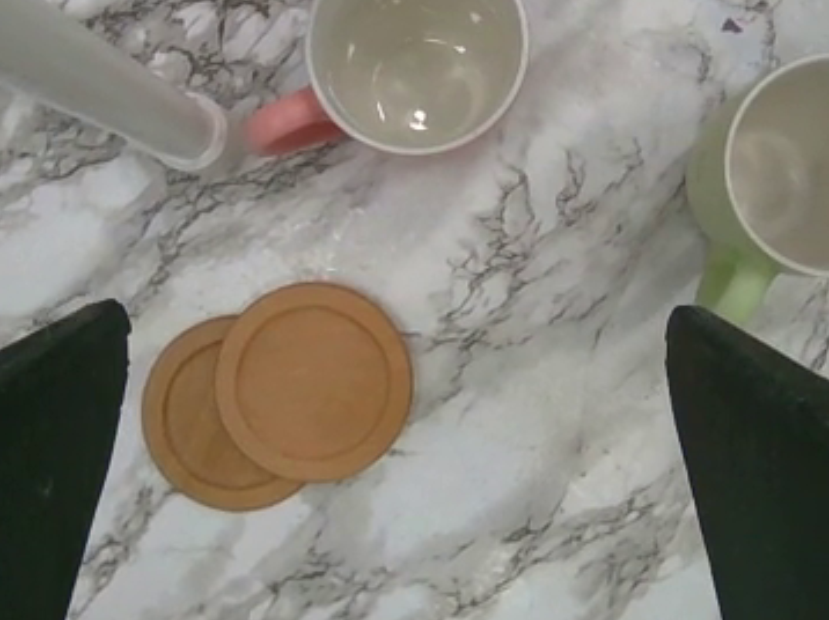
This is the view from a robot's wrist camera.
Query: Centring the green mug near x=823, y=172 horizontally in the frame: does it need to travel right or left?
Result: left
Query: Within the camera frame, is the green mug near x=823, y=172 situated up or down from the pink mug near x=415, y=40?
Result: down
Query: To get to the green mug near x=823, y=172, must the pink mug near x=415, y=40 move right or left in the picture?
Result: right
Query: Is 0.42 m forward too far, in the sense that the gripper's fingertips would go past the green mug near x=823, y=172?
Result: yes
